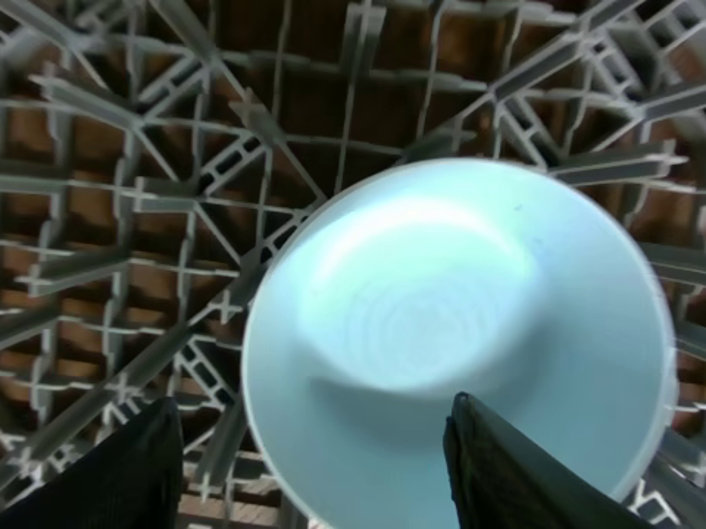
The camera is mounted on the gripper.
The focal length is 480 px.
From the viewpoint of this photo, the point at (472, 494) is 85 millimetres away.
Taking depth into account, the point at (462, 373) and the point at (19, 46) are 269 millimetres apart.
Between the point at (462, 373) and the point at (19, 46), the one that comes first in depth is the point at (462, 373).
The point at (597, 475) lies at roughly 154 millimetres from the camera.
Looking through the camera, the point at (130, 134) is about 237 millimetres away.
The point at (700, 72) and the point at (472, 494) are 277 millimetres apart.
